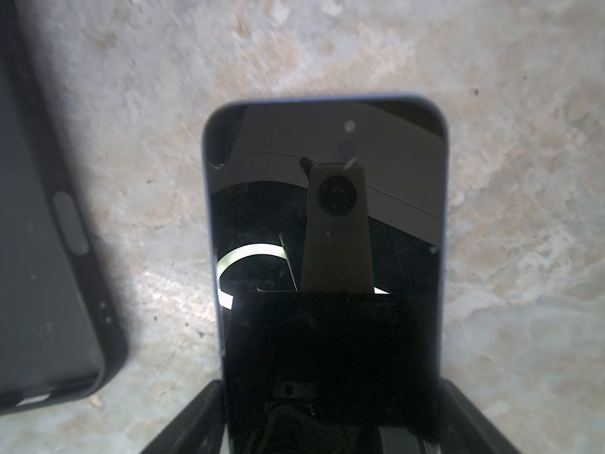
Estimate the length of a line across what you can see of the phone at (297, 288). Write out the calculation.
Real size ~ 7.4 cm
Opposite edges: (216, 289), (442, 288)
Size in the image = sqrt((442 - 216)**2 + (289 - 288)**2) = 226 px
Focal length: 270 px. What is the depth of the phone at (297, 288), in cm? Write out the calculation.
Depth = focal length * real size / size in the image = 270 * 7.4 / 226 = 8.8 cm
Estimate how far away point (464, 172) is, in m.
0.088
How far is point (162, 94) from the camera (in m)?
0.086
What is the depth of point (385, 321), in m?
0.086
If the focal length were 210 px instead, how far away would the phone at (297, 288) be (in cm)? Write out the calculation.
Depth = focal length * real size / size in the image = 210 * 7.4 / 226 = 6.9 cm
